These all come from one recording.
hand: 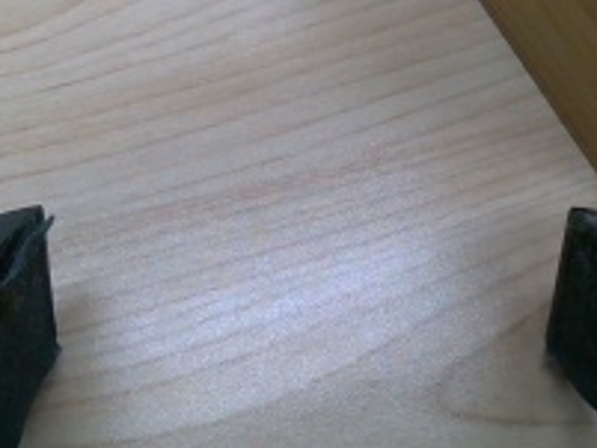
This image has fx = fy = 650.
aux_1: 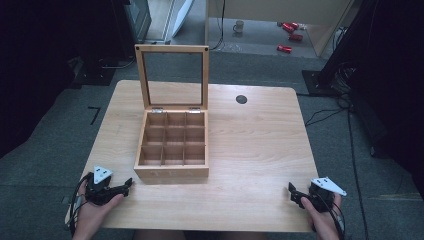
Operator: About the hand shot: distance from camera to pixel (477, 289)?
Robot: Around 4.3 in
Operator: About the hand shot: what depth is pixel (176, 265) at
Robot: Around 4.2 in
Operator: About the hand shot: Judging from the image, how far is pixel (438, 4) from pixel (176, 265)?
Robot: Around 3.1 in
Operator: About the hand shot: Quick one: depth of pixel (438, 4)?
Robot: Around 5.5 in
